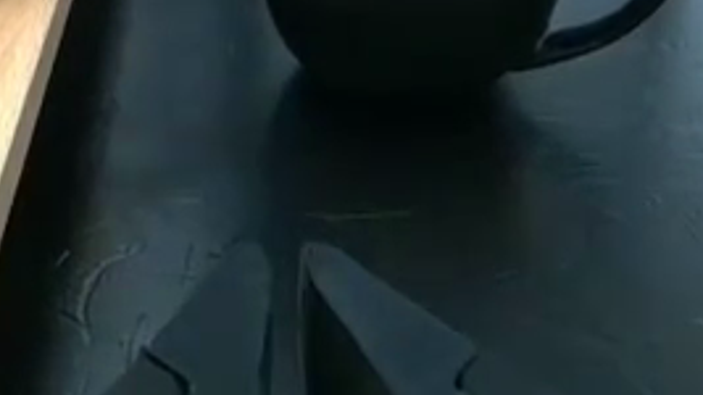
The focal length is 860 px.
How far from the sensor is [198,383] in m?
0.068

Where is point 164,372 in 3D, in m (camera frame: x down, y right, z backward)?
(0.015, -0.016, -0.070)

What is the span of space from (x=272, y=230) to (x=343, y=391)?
0.169 m

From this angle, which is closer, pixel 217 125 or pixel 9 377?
pixel 9 377

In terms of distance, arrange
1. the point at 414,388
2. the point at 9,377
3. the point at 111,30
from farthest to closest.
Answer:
the point at 111,30
the point at 9,377
the point at 414,388

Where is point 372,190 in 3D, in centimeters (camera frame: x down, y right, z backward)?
(-0.2, 0.5, -26.7)

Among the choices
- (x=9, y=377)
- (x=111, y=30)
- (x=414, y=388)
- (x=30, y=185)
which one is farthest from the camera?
(x=111, y=30)

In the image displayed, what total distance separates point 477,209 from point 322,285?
0.574 feet

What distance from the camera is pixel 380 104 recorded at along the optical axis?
0.300 meters

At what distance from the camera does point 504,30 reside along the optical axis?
0.273m

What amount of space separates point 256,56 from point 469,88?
83 mm

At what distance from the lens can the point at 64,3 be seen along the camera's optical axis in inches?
10.96

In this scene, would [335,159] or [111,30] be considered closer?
[335,159]

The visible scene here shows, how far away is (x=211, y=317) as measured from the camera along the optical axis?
0.082 metres

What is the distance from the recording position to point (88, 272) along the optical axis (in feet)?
0.776

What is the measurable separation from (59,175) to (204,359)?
211mm

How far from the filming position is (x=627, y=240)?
25.5 cm

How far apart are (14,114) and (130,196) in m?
0.051

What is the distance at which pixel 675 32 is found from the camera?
1.111ft

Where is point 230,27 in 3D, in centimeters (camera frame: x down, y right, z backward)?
(-6.8, -4.9, -33.6)

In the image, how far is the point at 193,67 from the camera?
0.315 m

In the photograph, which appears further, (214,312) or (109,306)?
(109,306)

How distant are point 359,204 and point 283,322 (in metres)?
0.051
